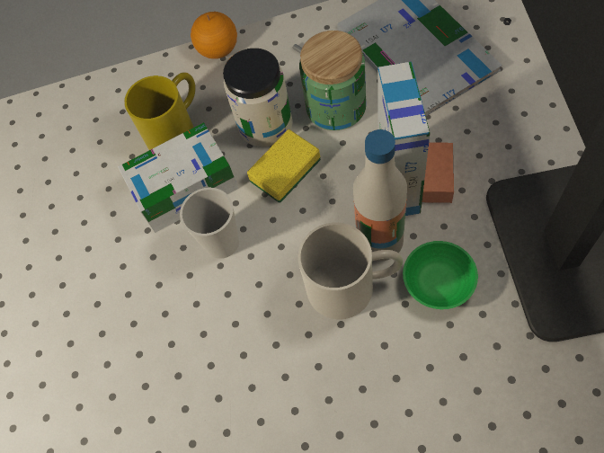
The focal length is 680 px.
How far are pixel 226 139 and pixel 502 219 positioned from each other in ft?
1.297

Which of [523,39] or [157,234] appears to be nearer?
[157,234]

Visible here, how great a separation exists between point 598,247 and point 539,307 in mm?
110

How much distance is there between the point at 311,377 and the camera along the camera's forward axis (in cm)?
80.9

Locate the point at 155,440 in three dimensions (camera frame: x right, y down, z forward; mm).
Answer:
(-171, 251, 795)

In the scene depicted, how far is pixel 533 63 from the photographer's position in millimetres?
974

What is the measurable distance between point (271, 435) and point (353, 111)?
1.427 ft

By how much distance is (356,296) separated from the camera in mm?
780

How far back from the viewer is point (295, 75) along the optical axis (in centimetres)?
100.9

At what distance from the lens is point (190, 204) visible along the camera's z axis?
2.749 ft

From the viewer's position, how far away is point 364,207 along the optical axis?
745 millimetres

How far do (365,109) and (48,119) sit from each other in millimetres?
474

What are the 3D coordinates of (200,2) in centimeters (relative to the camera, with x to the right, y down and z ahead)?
(-30.5, -67.6, 204.5)

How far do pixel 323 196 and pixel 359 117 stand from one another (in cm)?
12.7

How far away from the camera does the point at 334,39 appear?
0.879 metres

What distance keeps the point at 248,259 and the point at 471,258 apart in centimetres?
28.2

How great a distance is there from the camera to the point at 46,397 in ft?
2.729

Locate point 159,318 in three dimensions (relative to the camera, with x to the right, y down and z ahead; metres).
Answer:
(-0.181, 0.117, 0.862)

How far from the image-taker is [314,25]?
1047 millimetres
